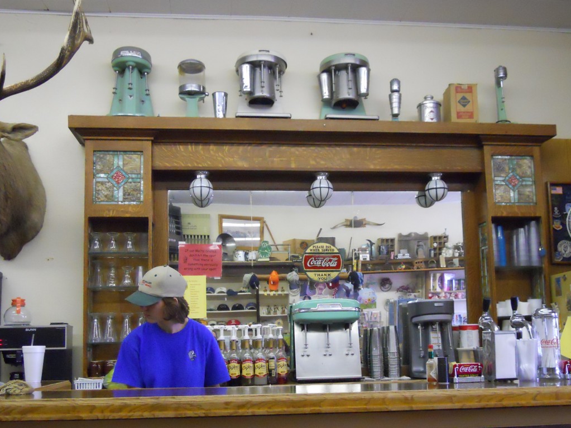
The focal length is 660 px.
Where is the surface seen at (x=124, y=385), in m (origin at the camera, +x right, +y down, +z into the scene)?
(-0.73, 0.77, 2.99)

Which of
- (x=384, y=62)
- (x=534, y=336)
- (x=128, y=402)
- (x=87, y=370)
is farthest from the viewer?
(x=384, y=62)

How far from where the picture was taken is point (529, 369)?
2353 millimetres

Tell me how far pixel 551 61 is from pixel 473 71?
0.65m

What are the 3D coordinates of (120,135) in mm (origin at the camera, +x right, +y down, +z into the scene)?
(-1036, -494, 4167)

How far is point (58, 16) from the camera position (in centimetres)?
472

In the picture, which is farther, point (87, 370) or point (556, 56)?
point (556, 56)

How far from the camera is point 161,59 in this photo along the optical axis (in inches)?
186

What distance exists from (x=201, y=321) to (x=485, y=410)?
2584 mm

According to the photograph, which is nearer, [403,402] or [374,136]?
[403,402]

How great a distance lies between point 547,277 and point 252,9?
277 cm

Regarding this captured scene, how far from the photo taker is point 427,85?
4.90 metres

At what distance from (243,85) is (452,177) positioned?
1587 mm

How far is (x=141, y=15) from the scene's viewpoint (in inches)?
187

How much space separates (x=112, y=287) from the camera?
165 inches

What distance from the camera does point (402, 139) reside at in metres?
4.44

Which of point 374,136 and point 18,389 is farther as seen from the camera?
point 374,136

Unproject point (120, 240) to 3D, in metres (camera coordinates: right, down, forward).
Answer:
(-1.07, 0.17, 4.29)

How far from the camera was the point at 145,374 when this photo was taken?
301 cm

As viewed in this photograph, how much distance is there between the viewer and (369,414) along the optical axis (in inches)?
77.7

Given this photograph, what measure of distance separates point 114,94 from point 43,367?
5.84 feet

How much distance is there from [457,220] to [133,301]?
8.48ft

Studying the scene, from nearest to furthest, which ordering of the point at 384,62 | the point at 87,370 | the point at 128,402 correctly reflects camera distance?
1. the point at 128,402
2. the point at 87,370
3. the point at 384,62
